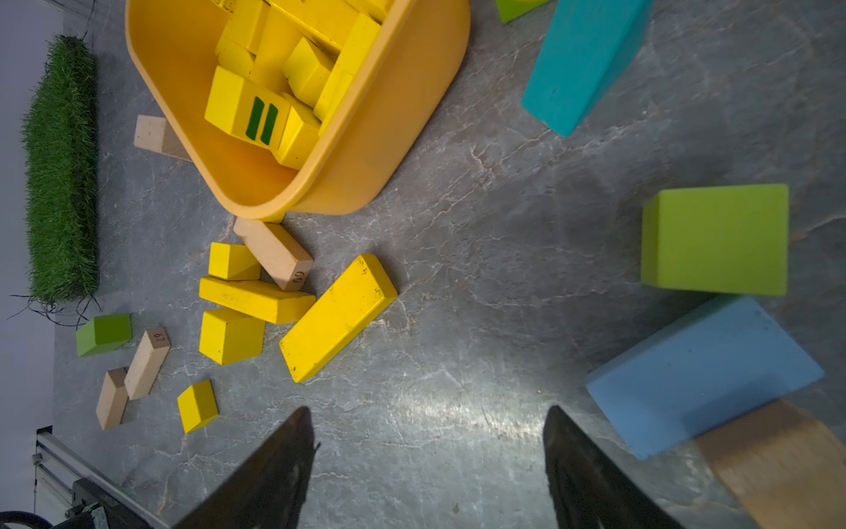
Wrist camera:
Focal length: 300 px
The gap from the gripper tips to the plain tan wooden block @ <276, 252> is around 0.162 meters.
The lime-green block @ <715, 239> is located 0.103 meters from the end effector's fingertips.
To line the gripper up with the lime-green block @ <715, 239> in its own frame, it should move 0.087 meters to the right and 0.052 meters up.
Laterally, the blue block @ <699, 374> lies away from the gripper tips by 0.093 meters to the right.
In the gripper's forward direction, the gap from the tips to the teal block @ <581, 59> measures 0.075 meters.
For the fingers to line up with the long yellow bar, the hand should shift 0.053 meters to the left.
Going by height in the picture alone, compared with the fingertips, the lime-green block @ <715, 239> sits higher.
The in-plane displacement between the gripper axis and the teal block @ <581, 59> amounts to 0.061 meters to the right and 0.101 meters up.
